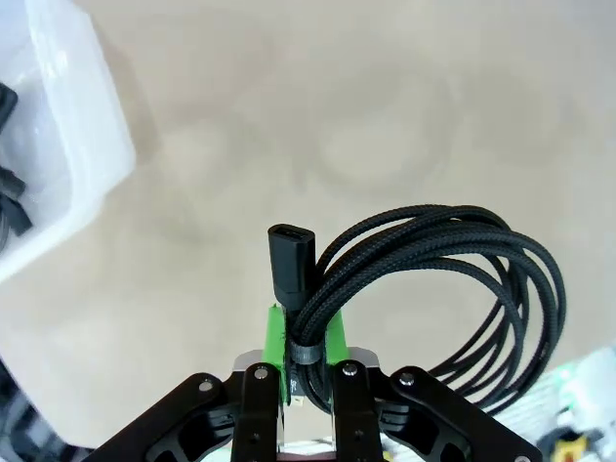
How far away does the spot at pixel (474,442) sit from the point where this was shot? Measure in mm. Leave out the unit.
72
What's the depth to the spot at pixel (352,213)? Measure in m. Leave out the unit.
0.30
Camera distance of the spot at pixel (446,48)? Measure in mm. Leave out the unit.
253
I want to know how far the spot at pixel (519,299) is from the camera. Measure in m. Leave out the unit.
0.14
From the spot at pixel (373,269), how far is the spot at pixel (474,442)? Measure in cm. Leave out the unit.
7
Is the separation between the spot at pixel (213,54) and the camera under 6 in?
no
